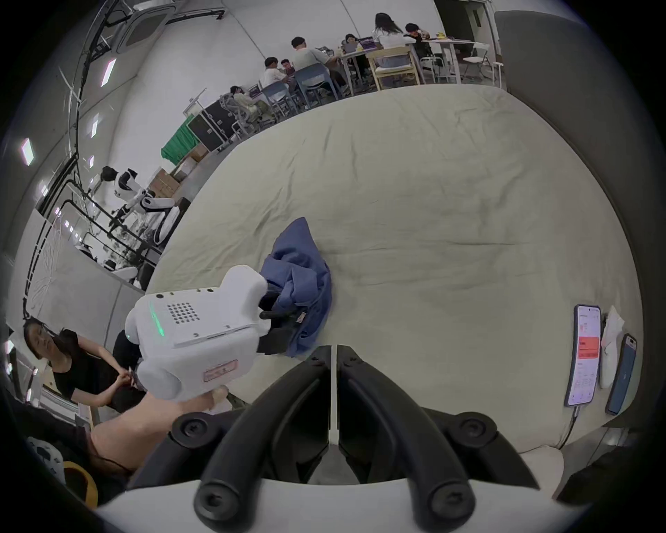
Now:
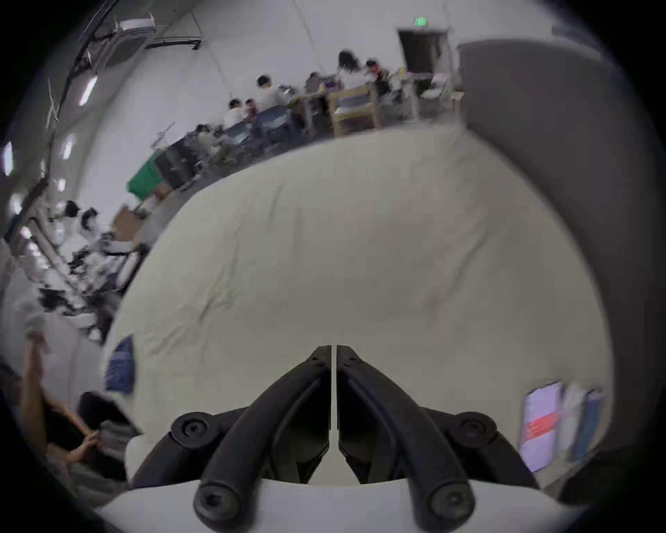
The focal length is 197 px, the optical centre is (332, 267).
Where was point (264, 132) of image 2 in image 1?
[302, 90]
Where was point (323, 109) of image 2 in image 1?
[362, 70]
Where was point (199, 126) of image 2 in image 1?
[233, 88]
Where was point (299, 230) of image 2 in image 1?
[351, 156]
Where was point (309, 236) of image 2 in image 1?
[362, 159]
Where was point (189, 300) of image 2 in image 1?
[239, 221]
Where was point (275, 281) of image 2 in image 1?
[330, 194]
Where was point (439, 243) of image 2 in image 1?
[483, 169]
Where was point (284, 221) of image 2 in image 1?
[336, 150]
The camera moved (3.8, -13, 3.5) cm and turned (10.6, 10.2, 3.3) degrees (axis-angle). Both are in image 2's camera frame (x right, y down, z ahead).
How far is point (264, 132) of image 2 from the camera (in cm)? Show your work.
Match in image 1: (302, 90)
Lens distortion: too large to triangulate
Depth: about 243.3 cm
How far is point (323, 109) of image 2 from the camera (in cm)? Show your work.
Match in image 1: (362, 70)
Lens distortion: too large to triangulate
Depth: about 317.2 cm
